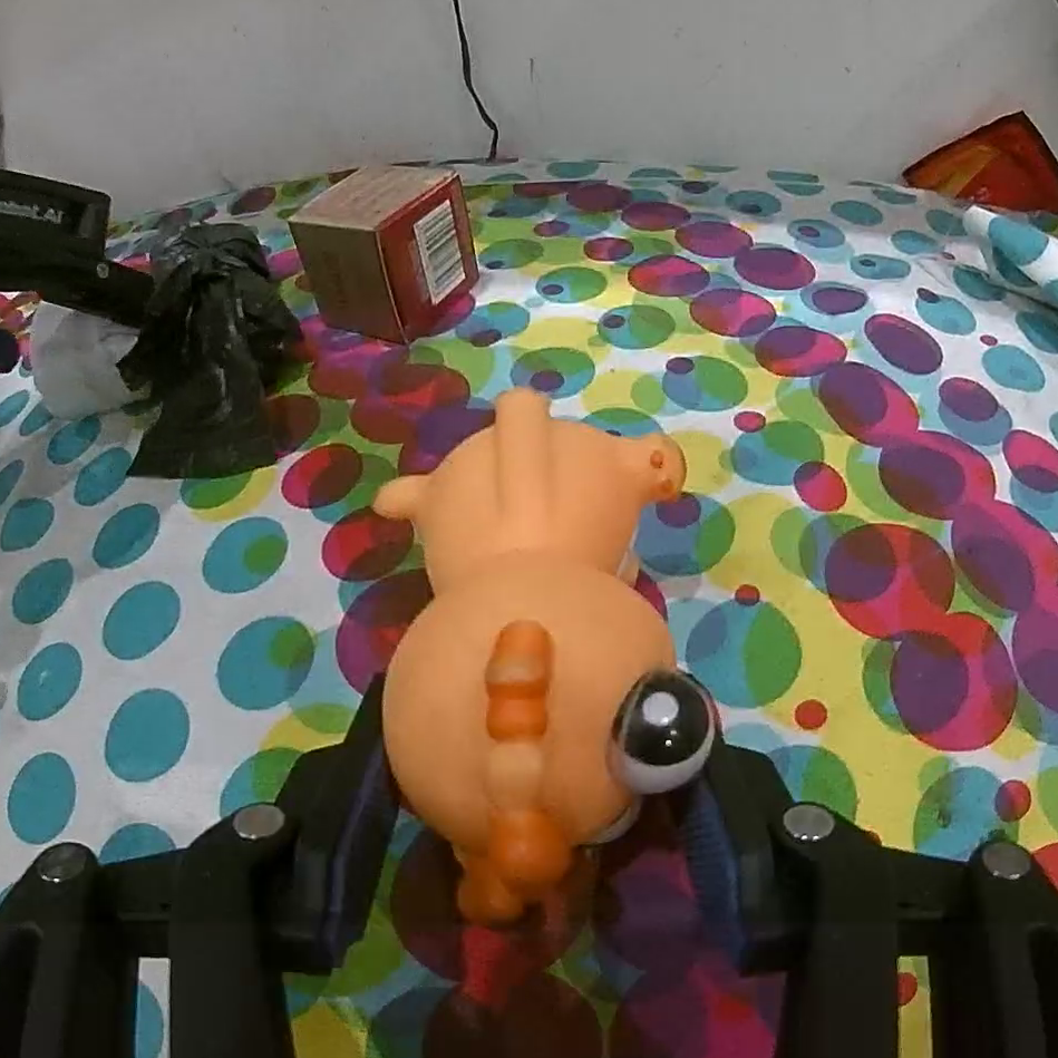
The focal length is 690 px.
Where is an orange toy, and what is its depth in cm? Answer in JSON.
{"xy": [533, 695], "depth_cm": 8.0}
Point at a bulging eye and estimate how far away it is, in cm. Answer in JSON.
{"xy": [663, 730], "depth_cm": 8.0}
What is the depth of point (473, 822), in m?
0.081
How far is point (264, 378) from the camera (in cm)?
20.8
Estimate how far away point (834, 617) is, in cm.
13.6
